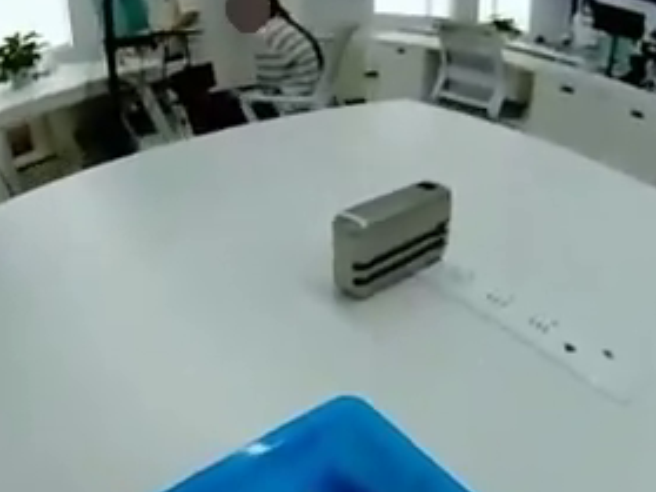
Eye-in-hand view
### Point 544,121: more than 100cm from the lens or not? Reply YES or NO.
YES

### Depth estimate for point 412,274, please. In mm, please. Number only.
413

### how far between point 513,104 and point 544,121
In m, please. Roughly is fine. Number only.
0.31

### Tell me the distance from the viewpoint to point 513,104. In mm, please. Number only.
2636

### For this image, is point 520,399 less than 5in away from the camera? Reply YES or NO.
NO

